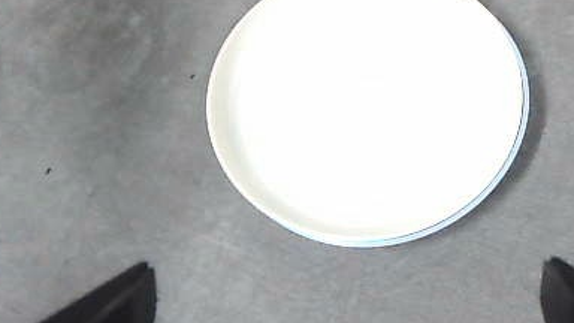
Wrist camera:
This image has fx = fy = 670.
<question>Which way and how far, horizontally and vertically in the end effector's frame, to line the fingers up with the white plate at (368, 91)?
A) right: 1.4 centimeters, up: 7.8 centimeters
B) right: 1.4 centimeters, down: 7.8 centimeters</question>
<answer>B</answer>
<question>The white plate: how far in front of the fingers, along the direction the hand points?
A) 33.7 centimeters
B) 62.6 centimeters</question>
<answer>A</answer>
